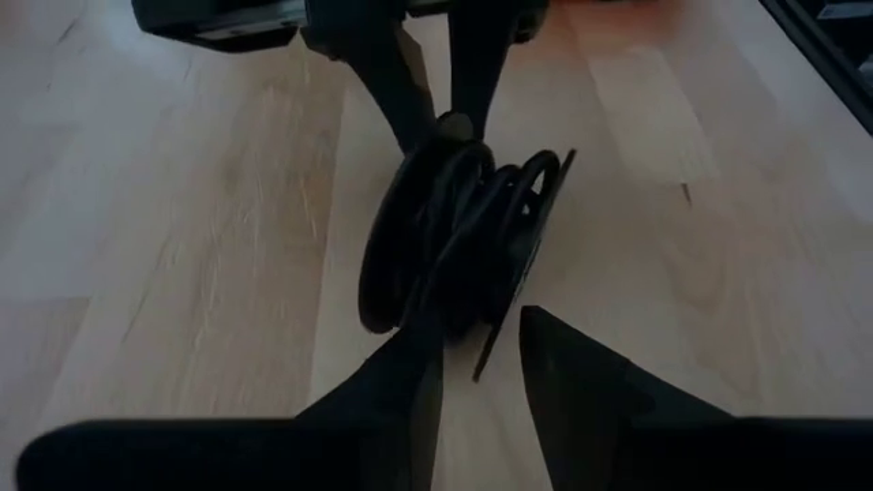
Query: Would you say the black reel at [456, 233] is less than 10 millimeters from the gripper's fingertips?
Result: No
